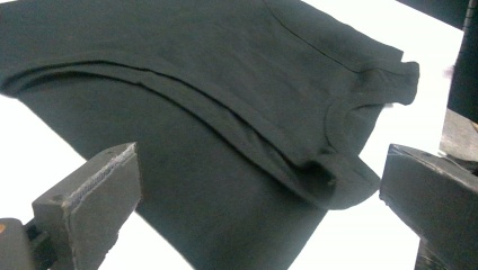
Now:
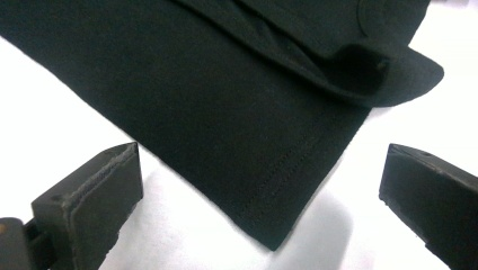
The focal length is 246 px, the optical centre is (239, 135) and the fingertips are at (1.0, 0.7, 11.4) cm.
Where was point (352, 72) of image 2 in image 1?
[316, 176]
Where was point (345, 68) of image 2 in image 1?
[311, 172]
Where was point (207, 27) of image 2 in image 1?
[208, 131]
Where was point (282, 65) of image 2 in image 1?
[264, 169]
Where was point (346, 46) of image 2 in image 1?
[310, 161]
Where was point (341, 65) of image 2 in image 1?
[308, 171]
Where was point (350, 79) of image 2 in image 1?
[314, 181]
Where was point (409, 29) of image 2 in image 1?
[363, 137]
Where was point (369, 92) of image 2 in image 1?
[325, 199]
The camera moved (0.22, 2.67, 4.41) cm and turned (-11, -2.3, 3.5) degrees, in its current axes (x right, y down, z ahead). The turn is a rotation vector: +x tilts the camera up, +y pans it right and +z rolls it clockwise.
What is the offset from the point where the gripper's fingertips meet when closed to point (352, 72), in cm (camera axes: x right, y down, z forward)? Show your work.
Same point in image 1: (316, 176)
Lens distortion: small
With the camera's turn undone = (316, 176) rotated by (11, 2.3, -3.5) degrees = (327, 124)
Shift in y = 124 - 72 = 52 px
Pixels from centre = 124 - 135 = -11 px
Depth = (focal length × move down - pixels from centre × move ahead) / shift = (246 × 2.67 - (-11) × 4.41) / 52 = (656.82 - (-48.51)) / 52 = 705.33 / 52 = 13.6 cm
Right of the camera = (x - centre x) × depth / focal length = (352 - 239) × 13.6 / 246 = 6.2 cm
Down from the camera = (y - centre y) × depth / focal length = (72 - 135) × 13.6 / 246 = -3.5 cm
From the fingertips = (right, down, depth) - fingertips = (6.2, -3.5, 13.6) - (1.0, 0.7, 11.4) = (5.2, -4.2, 2.2) cm
Between the fingers? no
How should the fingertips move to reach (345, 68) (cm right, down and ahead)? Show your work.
Same point in image 1: (311, 172)
Lens distortion: small
With the camera's turn undone = (311, 172) rotated by (11, 2.3, -3.5) degrees = (322, 120)
Shift in y = 120 - 68 = 52 px
Pixels from centre = 120 - 135 = -15 px
Depth = (focal length × move down - pixels from centre × move ahead) / shift = (246 × 2.67 - (-15) × 4.41) / 52 = (656.82 - (-66.15)) / 52 = 722.97 / 52 = 13.9 cm
Right of the camera = (x - centre x) × depth / focal length = (345 - 239) × 13.9 / 246 = 6.0 cm
Down from the camera = (y - centre y) × depth / focal length = (68 - 135) × 13.9 / 246 = -3.8 cm
From the fingertips = (right, down, depth) - fingertips = (6.0, -3.8, 13.9) - (1.0, 0.7, 11.4) = (5.0, -4.5, 2.5) cm
Between the fingers? no
